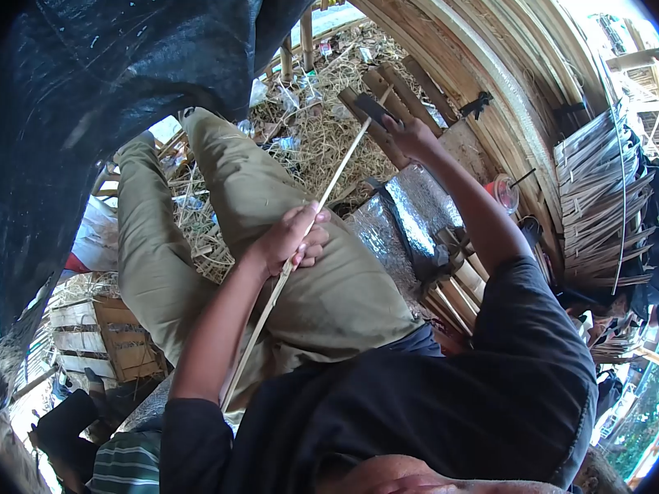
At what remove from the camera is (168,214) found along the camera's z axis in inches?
20.19

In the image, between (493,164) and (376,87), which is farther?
(493,164)

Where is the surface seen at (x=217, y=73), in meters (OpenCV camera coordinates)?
(-0.193, -0.296, 0.325)

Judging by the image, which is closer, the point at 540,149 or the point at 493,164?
the point at 540,149

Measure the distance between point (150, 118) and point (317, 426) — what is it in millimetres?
646

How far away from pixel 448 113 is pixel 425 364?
0.60 m

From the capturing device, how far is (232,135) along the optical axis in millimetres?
467

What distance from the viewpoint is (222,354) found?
1.021 ft

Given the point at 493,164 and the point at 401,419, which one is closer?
the point at 401,419

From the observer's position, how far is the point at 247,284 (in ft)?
1.16

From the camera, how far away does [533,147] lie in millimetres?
447

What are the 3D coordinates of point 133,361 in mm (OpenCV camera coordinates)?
(-832, 489, 748)

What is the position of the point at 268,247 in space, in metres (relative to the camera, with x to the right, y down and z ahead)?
(-0.087, 0.001, 0.355)

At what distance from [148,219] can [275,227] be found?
12.57 inches

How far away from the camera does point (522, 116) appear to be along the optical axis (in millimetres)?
402

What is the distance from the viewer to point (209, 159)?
45.9cm

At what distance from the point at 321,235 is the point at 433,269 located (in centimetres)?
32.9

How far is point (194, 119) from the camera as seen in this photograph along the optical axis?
1.644 ft

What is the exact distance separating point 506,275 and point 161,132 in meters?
1.52

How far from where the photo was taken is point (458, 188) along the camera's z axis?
37.8 centimetres

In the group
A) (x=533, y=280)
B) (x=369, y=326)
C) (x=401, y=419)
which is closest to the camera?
(x=401, y=419)

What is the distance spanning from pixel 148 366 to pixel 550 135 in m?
1.68

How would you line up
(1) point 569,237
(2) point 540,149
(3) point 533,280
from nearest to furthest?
(3) point 533,280 < (2) point 540,149 < (1) point 569,237
